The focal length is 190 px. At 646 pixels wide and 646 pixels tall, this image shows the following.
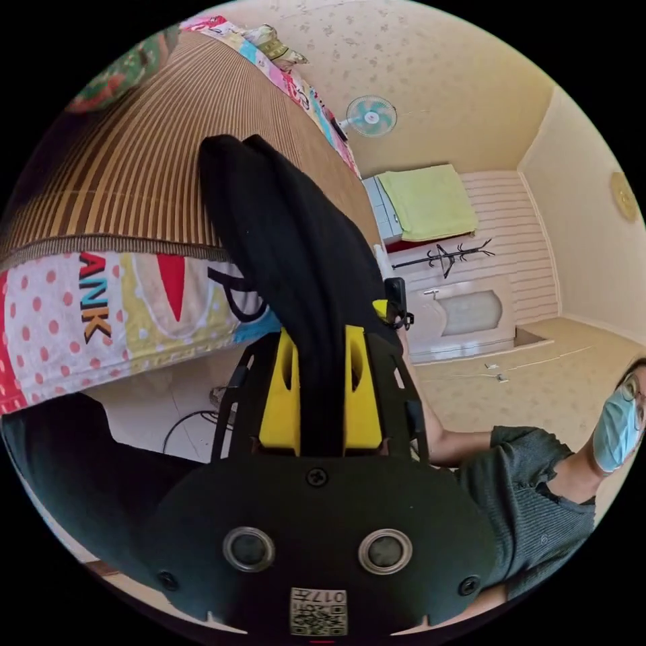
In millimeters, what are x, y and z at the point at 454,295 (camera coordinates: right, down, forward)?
(2145, -563, 2711)

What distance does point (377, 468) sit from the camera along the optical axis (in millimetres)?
48

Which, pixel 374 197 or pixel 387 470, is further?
pixel 374 197

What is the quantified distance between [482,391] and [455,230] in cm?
229.0

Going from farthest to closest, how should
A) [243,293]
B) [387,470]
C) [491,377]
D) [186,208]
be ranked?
[491,377] → [243,293] → [186,208] → [387,470]

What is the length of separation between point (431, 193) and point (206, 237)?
3.29 meters

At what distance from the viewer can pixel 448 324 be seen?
9.278 feet

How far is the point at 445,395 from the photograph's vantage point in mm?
1329

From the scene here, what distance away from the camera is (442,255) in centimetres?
248.2

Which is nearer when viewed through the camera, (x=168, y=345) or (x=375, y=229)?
(x=168, y=345)

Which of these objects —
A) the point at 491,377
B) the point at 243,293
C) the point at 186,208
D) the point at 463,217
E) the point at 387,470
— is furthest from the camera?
the point at 463,217

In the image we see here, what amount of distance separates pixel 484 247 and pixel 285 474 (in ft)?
12.17

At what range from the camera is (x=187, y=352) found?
19.4cm

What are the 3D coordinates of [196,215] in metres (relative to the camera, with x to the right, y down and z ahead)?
(-0.154, -0.136, 0.172)

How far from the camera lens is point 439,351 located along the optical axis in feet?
9.69

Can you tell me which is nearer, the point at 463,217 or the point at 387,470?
the point at 387,470

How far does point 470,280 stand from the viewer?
2.56 m

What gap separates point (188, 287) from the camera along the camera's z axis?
173mm

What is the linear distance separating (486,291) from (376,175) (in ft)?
8.50

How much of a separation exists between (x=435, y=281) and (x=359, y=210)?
94.95 inches

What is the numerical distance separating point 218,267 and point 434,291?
10.898 ft

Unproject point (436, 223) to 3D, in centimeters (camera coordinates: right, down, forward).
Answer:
(161.6, -155.2, 224.1)

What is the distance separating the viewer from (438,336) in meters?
2.93
